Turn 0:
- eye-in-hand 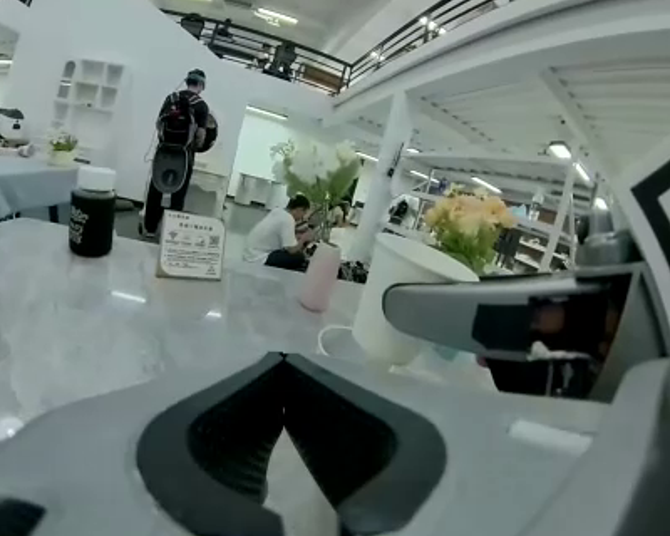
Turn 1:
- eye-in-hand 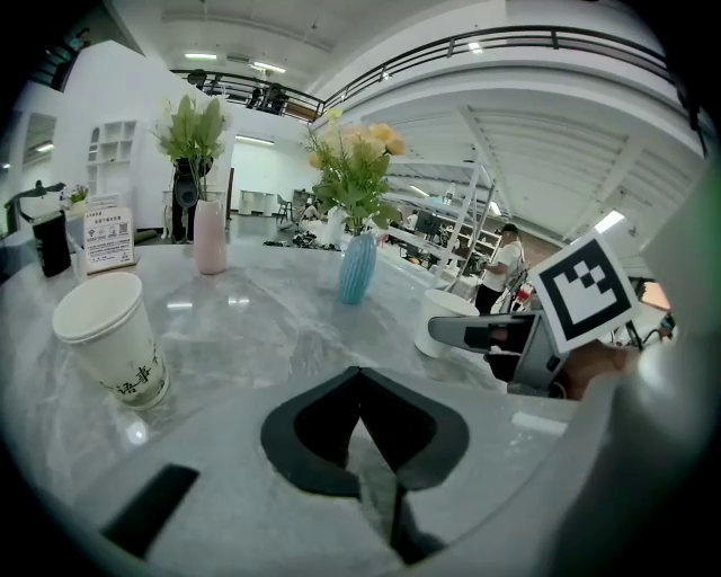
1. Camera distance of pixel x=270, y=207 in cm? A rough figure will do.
442
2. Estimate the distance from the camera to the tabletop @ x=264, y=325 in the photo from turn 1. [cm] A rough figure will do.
19
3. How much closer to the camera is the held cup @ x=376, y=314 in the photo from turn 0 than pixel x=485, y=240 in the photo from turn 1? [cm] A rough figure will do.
452
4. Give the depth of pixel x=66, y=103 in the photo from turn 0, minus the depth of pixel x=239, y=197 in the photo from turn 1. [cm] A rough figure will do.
-211
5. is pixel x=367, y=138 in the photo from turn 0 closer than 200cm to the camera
no
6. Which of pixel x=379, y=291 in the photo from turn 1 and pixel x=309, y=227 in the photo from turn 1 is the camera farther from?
pixel x=309, y=227 in the photo from turn 1
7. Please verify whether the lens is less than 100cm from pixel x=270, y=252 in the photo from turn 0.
no
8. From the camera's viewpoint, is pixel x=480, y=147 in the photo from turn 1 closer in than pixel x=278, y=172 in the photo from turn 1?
yes
